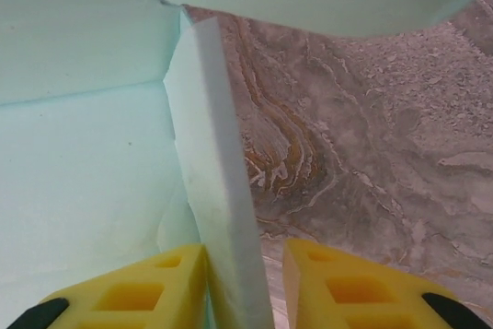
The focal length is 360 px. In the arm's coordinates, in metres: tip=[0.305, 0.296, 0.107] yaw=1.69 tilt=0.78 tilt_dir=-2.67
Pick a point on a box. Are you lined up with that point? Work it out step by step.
Box: pixel (56, 178)
Spot straight below the gripper: (244, 258)
Offset right in the picture ≈ -0.054 m
Offset up in the picture ≈ 0.023 m
Picture right, in the arm's axes = (cos(yaw), sin(yaw)) = (cos(1.69), sin(1.69)) = (-0.119, 0.993)
Picture up, in the arm's axes = (-sin(yaw), cos(yaw)) = (-0.993, -0.119)
Move = offset right × picture right + offset up × picture up = -0.054 × (-0.119, 0.993) + 0.023 × (-0.993, -0.119) = (-0.016, -0.056) m
Goal = tip + move = (0.305, 0.296) + (-0.016, -0.056) = (0.289, 0.240) m
Length of the move = √((-0.016)² + (-0.056)²) = 0.058 m
Lined up (within 0.02 m)? 0.058 ≥ 0.02, so no
